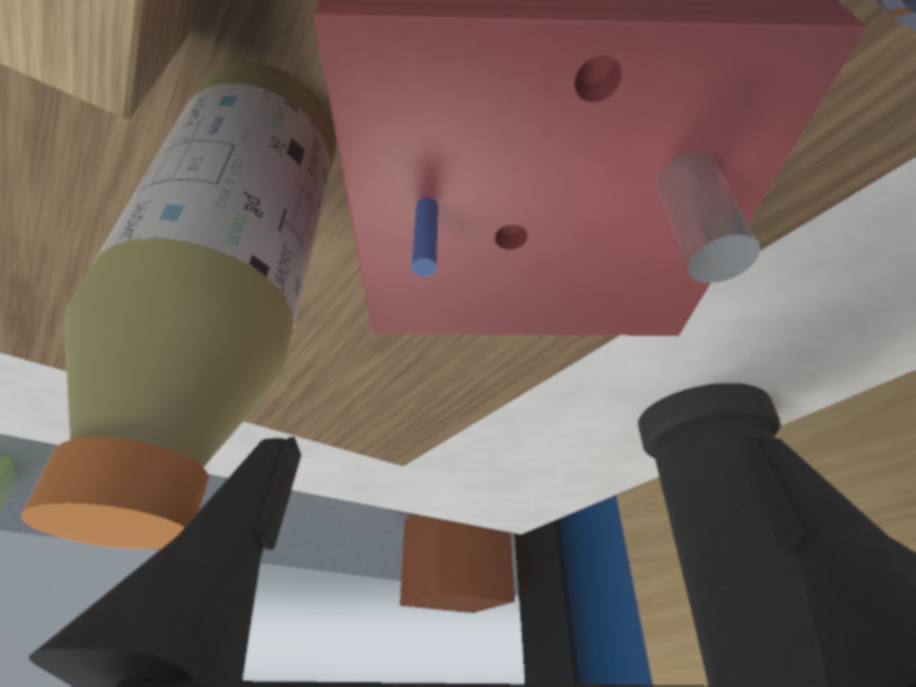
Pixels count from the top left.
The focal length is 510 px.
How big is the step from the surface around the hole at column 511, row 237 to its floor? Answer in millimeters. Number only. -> 6
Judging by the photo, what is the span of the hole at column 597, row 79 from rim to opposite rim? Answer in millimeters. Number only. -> 9
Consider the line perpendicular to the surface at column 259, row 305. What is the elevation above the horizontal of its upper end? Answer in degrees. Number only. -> 0
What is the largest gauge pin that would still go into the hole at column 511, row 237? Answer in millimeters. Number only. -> 9
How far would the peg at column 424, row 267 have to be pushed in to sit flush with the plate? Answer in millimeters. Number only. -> 21
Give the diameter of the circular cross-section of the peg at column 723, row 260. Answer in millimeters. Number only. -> 13
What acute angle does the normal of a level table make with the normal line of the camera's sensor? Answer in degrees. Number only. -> 53
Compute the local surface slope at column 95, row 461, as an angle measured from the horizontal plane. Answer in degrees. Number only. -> 90
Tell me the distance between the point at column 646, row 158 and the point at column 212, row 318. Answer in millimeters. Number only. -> 104
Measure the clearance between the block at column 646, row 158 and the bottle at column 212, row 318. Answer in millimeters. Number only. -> 18
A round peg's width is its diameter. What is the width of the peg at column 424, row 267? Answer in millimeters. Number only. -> 6
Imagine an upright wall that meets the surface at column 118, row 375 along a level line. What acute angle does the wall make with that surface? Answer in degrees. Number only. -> 23
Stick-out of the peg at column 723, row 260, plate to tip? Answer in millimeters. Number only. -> 28
